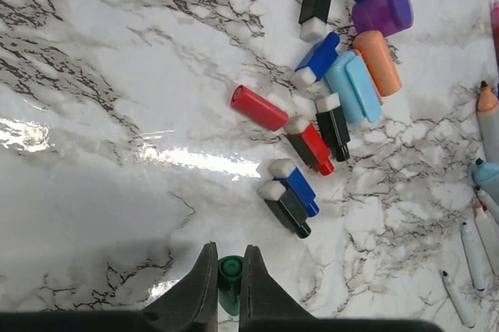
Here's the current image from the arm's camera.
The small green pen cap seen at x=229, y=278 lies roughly 0.02 m from the fingertips.
